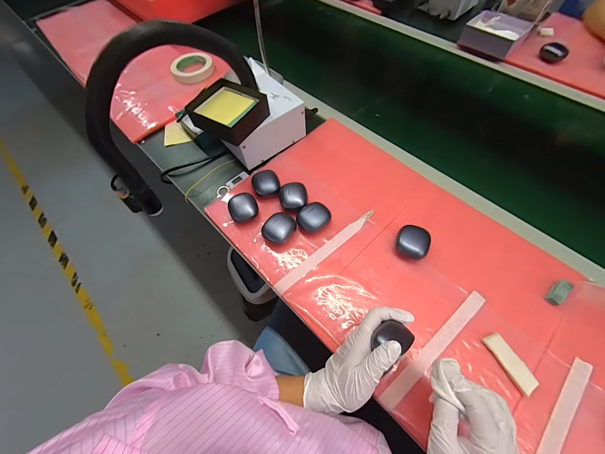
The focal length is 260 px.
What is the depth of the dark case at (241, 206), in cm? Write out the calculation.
Edge pixels: (242, 192), (242, 223)
Real size ≈ 5.7 cm
Size in pixels = 223 - 192 = 31 px
Distance from the camera = focal length · real size / size in pixels = 260 · 5.7 / 31 = 47.8 cm
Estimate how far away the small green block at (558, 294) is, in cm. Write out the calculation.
Edge pixels: (566, 280), (551, 304)
Real size ≈ 4.1 cm
Size in pixels = √((566 - 551)² + (304 - 280)²) = 28 px
Distance from the camera = focal length · real size / size in pixels = 260 · 4.1 / 28 = 38.1 cm
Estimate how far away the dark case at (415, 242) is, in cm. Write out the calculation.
Edge pixels: (395, 242), (430, 242)
Real size ≈ 5.8 cm
Size in pixels = 430 - 395 = 35 px
Distance from the camera = focal length · real size / size in pixels = 260 · 5.8 / 35 = 43.1 cm
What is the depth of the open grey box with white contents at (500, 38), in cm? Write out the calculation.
Edge pixels: (466, 23), (521, 43)
Real size ≈ 15.8 cm
Size in pixels = √((521 - 466)² + (43 - 23)²) = 59 px
Distance from the camera = focal length · real size / size in pixels = 260 · 15.8 / 59 = 69.6 cm
